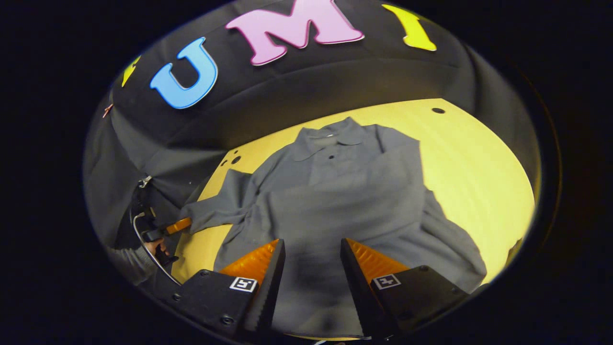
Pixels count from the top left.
**Question:** ok so the spot at pixel (424,218) and the spot at pixel (242,192), which one is further away from the camera in this shot
**Answer:** The more distant is the spot at pixel (242,192).

**Question:** Can you tell how far the spot at pixel (273,115) is from the camera?
**Answer:** I'd say 54.6 cm.

**Question:** Ranking the spot at pixel (232,216) and the spot at pixel (338,105) by distance from the camera, which comes out farther?
**Answer:** It would be the spot at pixel (338,105).

**Question:** Roughly how far is the spot at pixel (232,216) from the spot at pixel (424,218) in the actual scene?
**Answer:** Straight line: 41.2 cm.

**Question:** Which is further off, the spot at pixel (360,261) or the spot at pixel (267,123)?
**Answer:** It's the spot at pixel (267,123).

